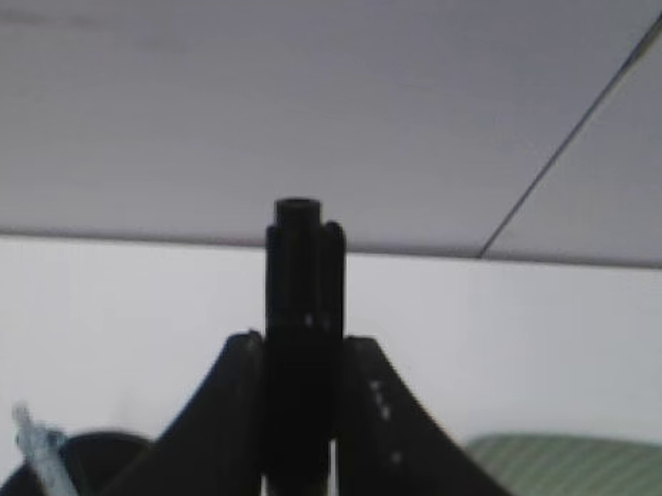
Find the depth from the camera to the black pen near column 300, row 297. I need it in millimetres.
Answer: 122 mm.
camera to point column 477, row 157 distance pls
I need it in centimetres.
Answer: 39.5 cm.
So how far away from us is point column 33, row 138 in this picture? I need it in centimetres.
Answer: 35.1 cm.
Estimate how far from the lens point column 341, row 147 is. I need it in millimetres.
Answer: 378 mm.
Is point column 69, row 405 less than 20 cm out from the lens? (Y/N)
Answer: N.
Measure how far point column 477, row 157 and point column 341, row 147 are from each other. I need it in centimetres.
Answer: 7.7 cm.
